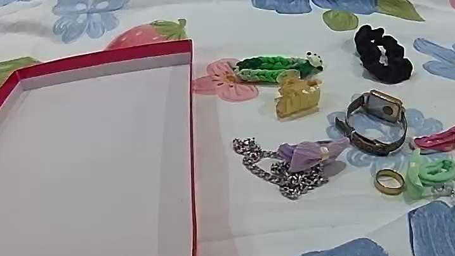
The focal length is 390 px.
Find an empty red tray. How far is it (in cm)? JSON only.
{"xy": [73, 180], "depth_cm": 28.4}
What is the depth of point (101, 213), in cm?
25.7
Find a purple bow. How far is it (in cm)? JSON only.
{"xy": [295, 162], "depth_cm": 27.1}
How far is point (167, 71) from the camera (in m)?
0.41
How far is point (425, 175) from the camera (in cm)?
25.4
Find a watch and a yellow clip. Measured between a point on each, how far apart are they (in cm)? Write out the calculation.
Watch: at (374, 121), depth ~ 33.0 cm
Yellow clip: at (296, 99), depth ~ 33.1 cm
Offset in the image plane ~ 7.3 cm
Depth offset = 33.1 - 33.0 = 0.1 cm
Total distance = sqrt(offset in the image plane**2 + depth offset**2) = sqrt(7.3**2 + 0.1**2) = 7.3 cm
